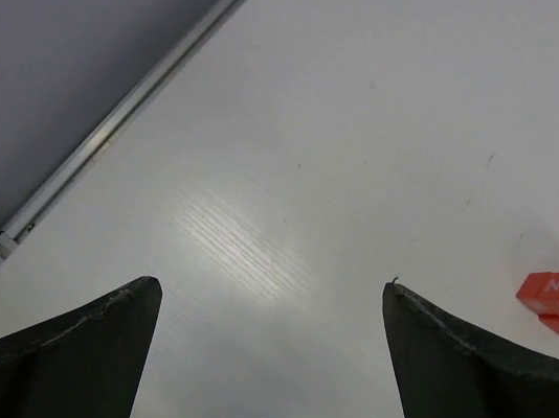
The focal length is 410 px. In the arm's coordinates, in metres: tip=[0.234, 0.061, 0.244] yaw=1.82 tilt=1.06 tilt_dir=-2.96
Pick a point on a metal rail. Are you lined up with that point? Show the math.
Metal rail: at (108, 136)
Where the gripper would land, going straight down: (249, 304)
Offset right in the image: about -0.138 m
Offset up in the image: about 0.158 m
Image right, in the arm's axes = (cos(yaw), sin(yaw)) = (cos(1.82), sin(1.82)) = (-0.247, 0.969)
Image up, in the arm's axes = (-sin(yaw), cos(yaw)) = (-0.969, -0.247)
Move = offset right * image right + offset up * image up = -0.138 * (-0.247, 0.969) + 0.158 * (-0.969, -0.247) = (-0.119, -0.173) m
Goal = tip + move = (0.234, 0.061) + (-0.119, -0.173) = (0.115, -0.112) m
Distance to move = sqrt((-0.119)^2 + (-0.173)^2) = 0.210 m
Lined up (within 0.02 m)? 0.210 >= 0.02, so no
